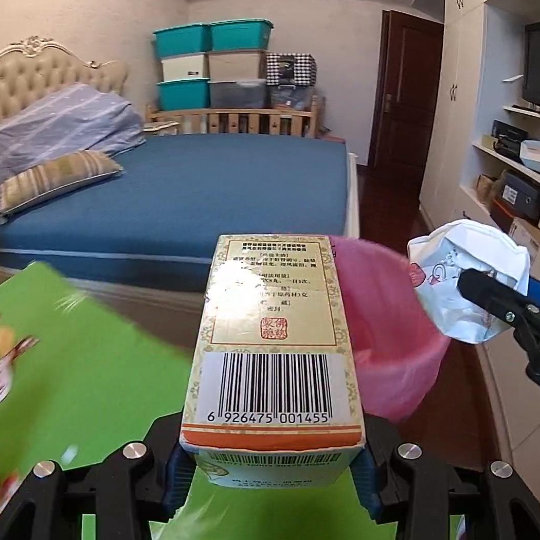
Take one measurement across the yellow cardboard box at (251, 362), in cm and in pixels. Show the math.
True span ≈ 4.8 cm
Endpoints: (193, 362), (353, 362)
Apparent span = 353 − 193 = 160 px
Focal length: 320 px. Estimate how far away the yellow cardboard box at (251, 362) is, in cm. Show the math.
Depth = focal length × true span ÷ apparent span = 320 × 4.8 ÷ 160 = 9.6 cm
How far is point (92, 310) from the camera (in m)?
0.304
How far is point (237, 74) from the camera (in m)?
2.397
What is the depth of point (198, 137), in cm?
183.5
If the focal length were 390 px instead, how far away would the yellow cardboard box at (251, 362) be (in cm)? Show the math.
Depth = focal length × true span ÷ apparent span = 390 × 4.8 ÷ 160 = 11.7 cm
